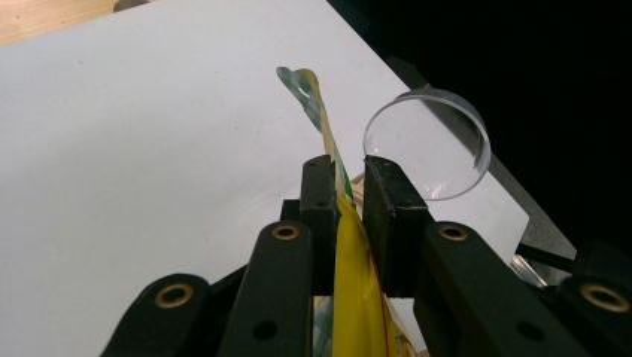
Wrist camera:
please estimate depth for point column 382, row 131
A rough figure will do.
Point column 382, row 131 lies at roughly 0.22 m from the camera.

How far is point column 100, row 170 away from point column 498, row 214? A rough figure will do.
A string stretched from point column 100, row 170 to point column 498, row 214 would measure 0.46 m.

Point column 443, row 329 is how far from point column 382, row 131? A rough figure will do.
Point column 382, row 131 and point column 443, row 329 sit about 0.16 m from each other.

